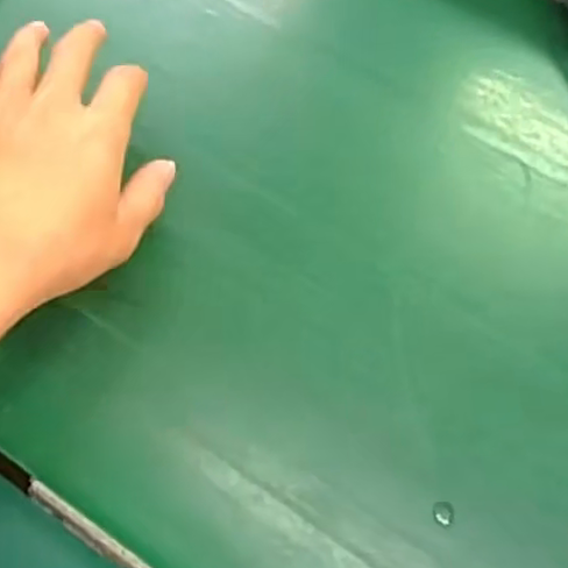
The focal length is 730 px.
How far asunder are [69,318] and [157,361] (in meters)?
0.045

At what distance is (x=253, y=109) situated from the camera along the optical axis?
401mm

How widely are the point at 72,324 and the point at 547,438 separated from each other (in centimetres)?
22.0

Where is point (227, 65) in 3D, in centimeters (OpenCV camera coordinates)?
(-3.3, -12.7, 41.2)

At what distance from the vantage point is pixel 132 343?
0.335 m

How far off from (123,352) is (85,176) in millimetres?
91

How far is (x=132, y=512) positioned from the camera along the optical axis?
31.6 centimetres

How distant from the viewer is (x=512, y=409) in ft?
1.152

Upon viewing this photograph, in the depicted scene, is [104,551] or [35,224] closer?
[35,224]

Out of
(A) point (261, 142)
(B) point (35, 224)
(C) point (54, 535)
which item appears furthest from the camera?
(A) point (261, 142)

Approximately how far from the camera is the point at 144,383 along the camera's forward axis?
0.332 m

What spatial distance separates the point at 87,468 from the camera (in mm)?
319

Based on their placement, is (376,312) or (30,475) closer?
(30,475)

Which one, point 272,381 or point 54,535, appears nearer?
point 54,535

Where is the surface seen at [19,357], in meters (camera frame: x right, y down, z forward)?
(-0.120, 0.033, 0.324)

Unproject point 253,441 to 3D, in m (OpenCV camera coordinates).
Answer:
(-0.015, 0.068, 0.330)

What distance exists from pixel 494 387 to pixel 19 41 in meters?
0.272

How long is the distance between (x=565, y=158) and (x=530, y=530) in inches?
7.59

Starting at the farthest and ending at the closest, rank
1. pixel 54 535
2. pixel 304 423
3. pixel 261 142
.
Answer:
pixel 261 142 > pixel 304 423 > pixel 54 535

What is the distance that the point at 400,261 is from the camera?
1.212 feet

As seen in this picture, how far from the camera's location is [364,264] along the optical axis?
36.8cm

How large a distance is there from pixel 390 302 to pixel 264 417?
8.3 centimetres

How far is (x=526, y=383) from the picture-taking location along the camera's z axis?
1.161 feet
